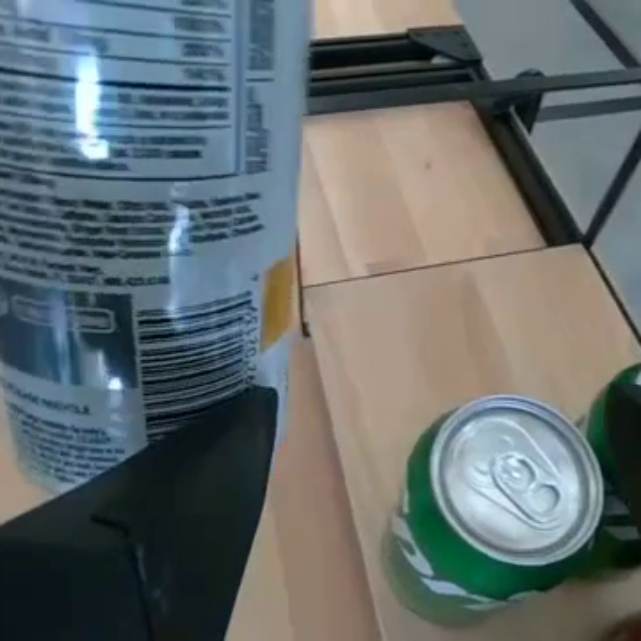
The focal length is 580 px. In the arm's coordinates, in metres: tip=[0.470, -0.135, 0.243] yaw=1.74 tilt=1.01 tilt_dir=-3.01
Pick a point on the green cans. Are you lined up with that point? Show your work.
Green cans: pixel (499, 508)
Spot straight below the gripper: (374, 621)
Gap right in the image ≈ 0.033 m
Gap up in the image ≈ 0.012 m
Image right, in the arm's axes = (cos(yaw), sin(yaw)) = (cos(1.74), sin(1.74)) = (-0.168, 0.986)
Image up, in the arm's axes = (-sin(yaw), cos(yaw)) = (-0.986, -0.168)
Move = gap right · image right + gap up · image up = 0.033 · (-0.168, 0.986) + 0.012 · (-0.986, -0.168) = (-0.017, 0.031) m
Goal = tip + move = (0.470, -0.135) + (-0.017, 0.031) = (0.453, -0.104) m
Distance to move = √((-0.017)² + 0.031²) = 0.035 m
Lined up (within 0.02 m)? 0.035 ≥ 0.02, so no
